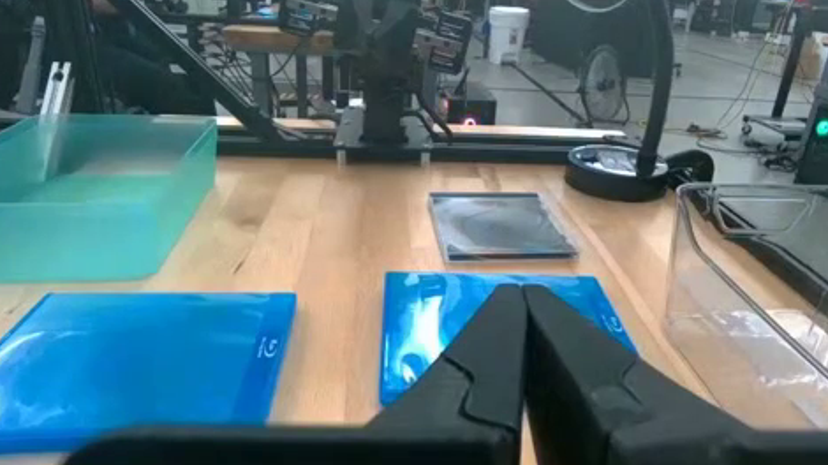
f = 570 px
| hand lateral shift for the blue case at (111, 361) | 22.3 centimeters to the left. |
| approach-axis distance from the fingertips to the blue case at (111, 361) | 19.0 centimeters. |
